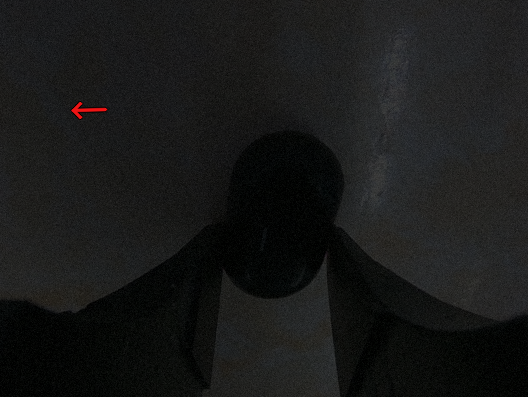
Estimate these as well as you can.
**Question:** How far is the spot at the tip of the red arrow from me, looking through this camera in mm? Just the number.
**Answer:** 122

